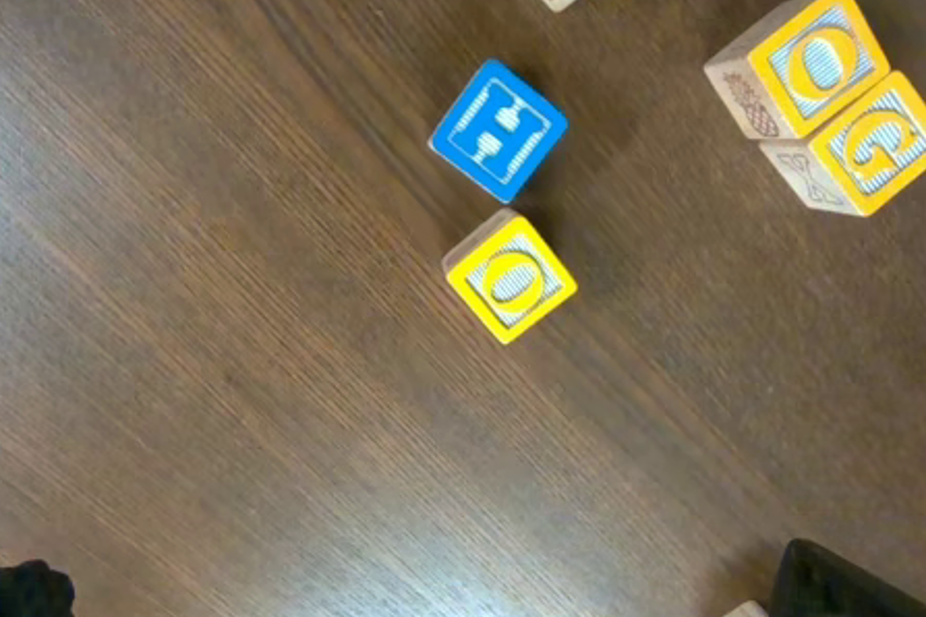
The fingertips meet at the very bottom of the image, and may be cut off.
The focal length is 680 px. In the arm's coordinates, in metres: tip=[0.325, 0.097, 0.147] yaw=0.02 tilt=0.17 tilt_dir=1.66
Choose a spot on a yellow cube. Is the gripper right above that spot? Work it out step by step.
Yellow cube: pixel (508, 276)
Spot straight below the gripper: (405, 329)
Gap right in the image ~ 0.032 m
Gap up in the image ~ 0.025 m
Image right, in the arm's axes = (cos(yaw), sin(yaw)) = (cos(0.02), sin(0.02)) = (1.000, 0.020)
Image up, in the arm's axes = (-sin(yaw), cos(yaw)) = (-0.020, 1.000)
Move = gap right * image right + gap up * image up = 0.032 * (1.000, 0.020) + 0.025 * (-0.020, 1.000) = (0.032, 0.026) m
New position = tip + move = (0.325, 0.097) + (0.032, 0.026) = (0.357, 0.123) m
Length of the move = sqrt(0.032**2 + 0.026**2) = 0.041 m
Lined up (within 0.02 m)? 0.041 >= 0.02, so no
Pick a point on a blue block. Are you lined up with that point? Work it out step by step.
Blue block: pixel (504, 127)
Spot straight below the gripper: (405, 329)
Gap right in the image ~ 0.027 m
Gap up in the image ~ 0.069 m
Image right, in the arm's axes = (cos(yaw), sin(yaw)) = (cos(0.02), sin(0.02)) = (1.000, 0.020)
Image up, in the arm's axes = (-sin(yaw), cos(yaw)) = (-0.020, 1.000)
Move = gap right * image right + gap up * image up = 0.027 * (1.000, 0.020) + 0.069 * (-0.020, 1.000) = (0.026, 0.070) m
New position = tip + move = (0.325, 0.097) + (0.026, 0.070) = (0.351, 0.167) m
Length of the move = sqrt(0.026**2 + 0.070**2) = 0.075 m
Lined up (within 0.02 m)? 0.075 >= 0.02, so no
